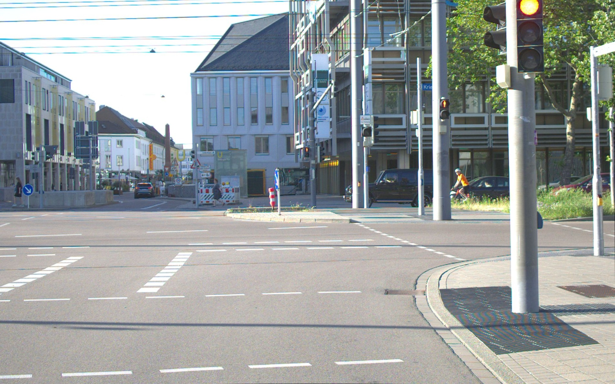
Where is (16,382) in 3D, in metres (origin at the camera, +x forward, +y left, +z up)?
(7.91, 2.08, -1.40)

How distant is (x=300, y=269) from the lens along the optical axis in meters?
16.8

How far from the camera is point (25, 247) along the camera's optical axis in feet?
71.8

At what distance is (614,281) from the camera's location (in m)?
14.4

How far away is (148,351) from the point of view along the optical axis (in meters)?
9.24

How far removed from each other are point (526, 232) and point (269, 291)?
42.9ft

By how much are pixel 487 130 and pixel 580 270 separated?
50.8 metres

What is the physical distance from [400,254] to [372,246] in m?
1.87

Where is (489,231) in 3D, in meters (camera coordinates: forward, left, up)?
(25.56, -4.30, -1.01)

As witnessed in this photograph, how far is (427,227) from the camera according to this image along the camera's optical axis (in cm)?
2671

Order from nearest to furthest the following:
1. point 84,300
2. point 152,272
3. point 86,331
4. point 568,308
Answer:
point 86,331 < point 568,308 < point 84,300 < point 152,272

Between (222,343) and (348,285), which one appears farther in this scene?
(348,285)

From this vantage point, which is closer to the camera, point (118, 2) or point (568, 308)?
point (568, 308)

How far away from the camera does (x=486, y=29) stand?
195 feet

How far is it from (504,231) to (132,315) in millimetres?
15378

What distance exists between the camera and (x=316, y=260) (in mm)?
18389

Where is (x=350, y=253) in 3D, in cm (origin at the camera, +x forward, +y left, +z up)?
(1970, -81, -118)

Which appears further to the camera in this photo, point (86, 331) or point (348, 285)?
point (348, 285)

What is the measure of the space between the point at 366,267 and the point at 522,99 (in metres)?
58.1

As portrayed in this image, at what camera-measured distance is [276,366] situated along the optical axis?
8.60 metres

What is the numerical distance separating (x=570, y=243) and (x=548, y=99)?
4690 cm

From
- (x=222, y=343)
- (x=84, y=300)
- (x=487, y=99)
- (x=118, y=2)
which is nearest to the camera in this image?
(x=222, y=343)

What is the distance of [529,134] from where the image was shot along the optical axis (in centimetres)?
6746
